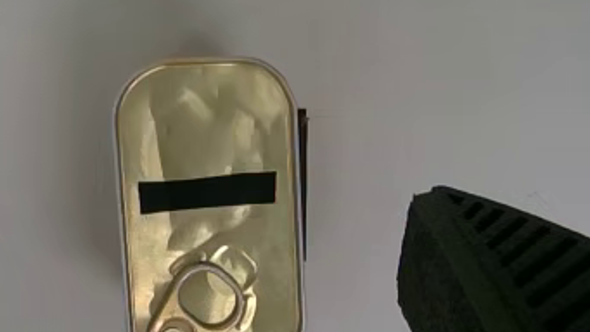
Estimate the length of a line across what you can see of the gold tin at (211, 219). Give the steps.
Physical span ≈ 5.4 cm
Edge pixels: (122, 225), (300, 215)
Span in pixels = √((300 - 122)² + (225 - 215)²) = 178 px
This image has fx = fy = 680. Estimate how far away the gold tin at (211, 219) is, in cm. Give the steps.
Depth = focal length × physical span / span in pixels = 680 × 5.4 / 178 = 20.6 cm
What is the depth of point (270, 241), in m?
0.20
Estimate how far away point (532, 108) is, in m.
0.27
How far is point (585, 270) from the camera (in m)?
0.09
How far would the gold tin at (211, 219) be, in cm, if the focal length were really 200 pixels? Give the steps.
Depth = focal length × physical span / span in pixels = 200 × 5.4 / 178 = 6.1 cm
